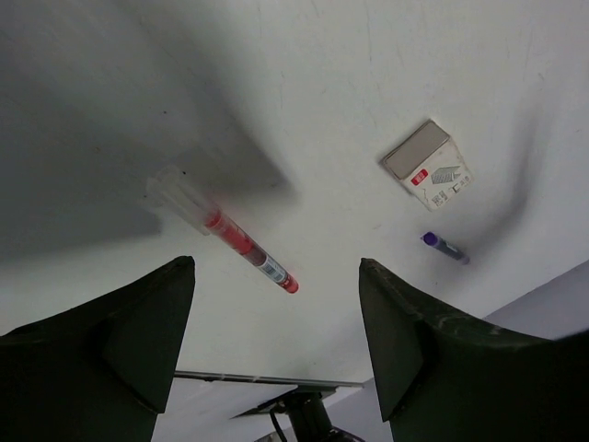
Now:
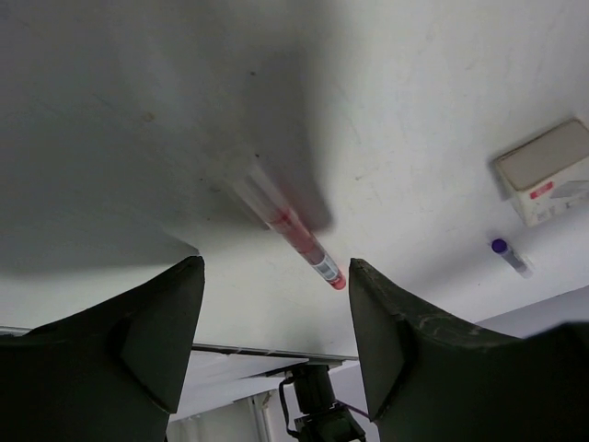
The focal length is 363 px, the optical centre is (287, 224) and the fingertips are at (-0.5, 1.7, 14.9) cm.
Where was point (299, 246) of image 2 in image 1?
[238, 247]
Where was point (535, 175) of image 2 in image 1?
[410, 165]
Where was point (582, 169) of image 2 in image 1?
[443, 157]
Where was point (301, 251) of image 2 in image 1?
[241, 253]
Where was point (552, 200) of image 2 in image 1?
[436, 185]
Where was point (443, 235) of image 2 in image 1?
[373, 233]
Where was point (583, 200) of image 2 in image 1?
[466, 184]
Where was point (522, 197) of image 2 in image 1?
[406, 184]
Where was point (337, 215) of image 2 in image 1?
[267, 220]
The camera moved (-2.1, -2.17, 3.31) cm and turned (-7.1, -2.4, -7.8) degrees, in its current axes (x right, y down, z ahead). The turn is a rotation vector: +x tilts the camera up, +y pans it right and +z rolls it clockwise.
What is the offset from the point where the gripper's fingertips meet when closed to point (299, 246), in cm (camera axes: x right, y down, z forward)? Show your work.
Match in image 1: (238, 247)
Lens distortion: small
Without the rotation = (238, 247) rotated by (7.1, 2.4, 7.8) degrees = (254, 196)
Shift in y = 196 − 246 = -50 px
Pixels from centre = 196 − 224 = -28 px
Depth = (focal length × move down − pixels from centre × move ahead) ÷ shift = (363 × (-2.17) − (-28) × 3.31) ÷ (-50) = (-787.71 − (-92.68)) ÷ (-50) = -695.03 ÷ (-50) = 13.9 cm
Right of the camera = (x − centre x) × depth ÷ focal length = (299 − 287) × 13.9 ÷ 363 = 0.5 cm
Down from the camera = (y − centre y) × depth ÷ focal length = (246 − 224) × 13.9 ÷ 363 = 0.8 cm
Offset = (right, down, depth) − fingertips = (0.5, 0.8, 13.9) − (-0.5, 1.7, 14.9) = (1.0, -0.9, -1.0) cm
If I closed now, would that point be between the fingertips? maybe
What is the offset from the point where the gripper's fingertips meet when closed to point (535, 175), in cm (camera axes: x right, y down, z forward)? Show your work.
Match in image 1: (410, 165)
Lens distortion: small
Without the rotation = (410, 165) rotated by (7.1, 2.4, 7.8) degrees = (441, 136)
Shift in x = 441 − 535 = -94 px
Pixels from centre = 441 − 287 = 154 px
Depth = (focal length × move right − pixels from centre × move ahead) ÷ shift = (363 × (-2.1) − 154 × 3.31) ÷ (-94) = (-762.3 − 509.74) ÷ (-94) = -1272.04 ÷ (-94) = 13.5 cm
Right of the camera ≈ 9.4 cm
Down from the camera ≈ -1.9 cm
Offset = (right, down, depth) − fingertips = (9.4, -1.9, 13.5) − (-0.5, 1.7, 14.9) = (9.9, -3.6, -1.4) cm
If I closed now, would that point be between the fingertips? no
